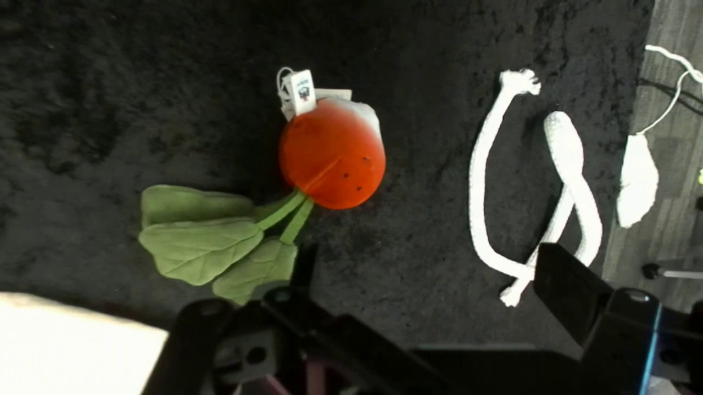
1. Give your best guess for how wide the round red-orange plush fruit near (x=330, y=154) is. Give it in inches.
2.8
